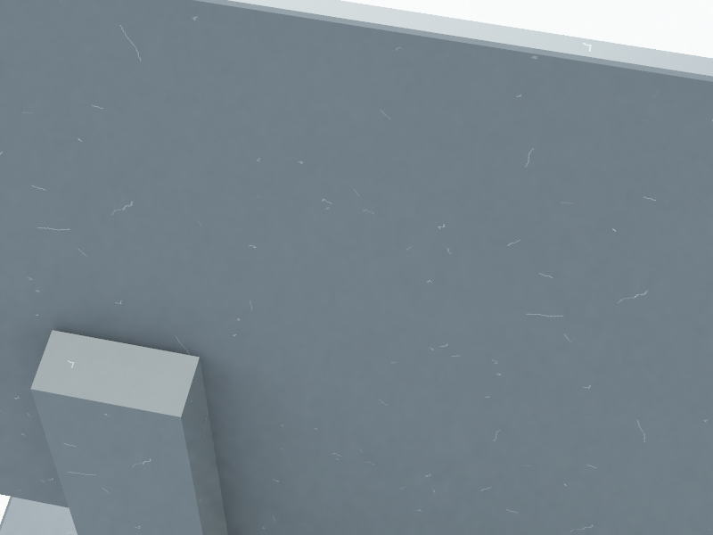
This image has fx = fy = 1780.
### Can you tell how far the surface at 326,30 is from the camera? Answer in metres. Round it.
~0.48 m

### Can you tell how far the surface at 639,496 is from the camera? Answer in metres. Round it.
~0.65 m

### Can you tell how far the surface at 586,168 is from the camera? Answer in metres. Round it.
~0.50 m

### Can you tell how far the surface at 42,534 is from the camera? Answer in metres. Round it.
~0.89 m

### Can you tell how far the surface at 74,481 is from the camera? Answer in metres. Round it.
~0.68 m

### Can you tell how far the surface at 168,178 is from the camera? Answer in metres. Round it.
~0.55 m

### Estimate how far from the lens the surface at 4,516 is. Answer in metres. Round it.
~0.90 m

### How distant is the surface at 74,481 from the surface at 639,496? Answer in metres. Round it.
~0.21 m

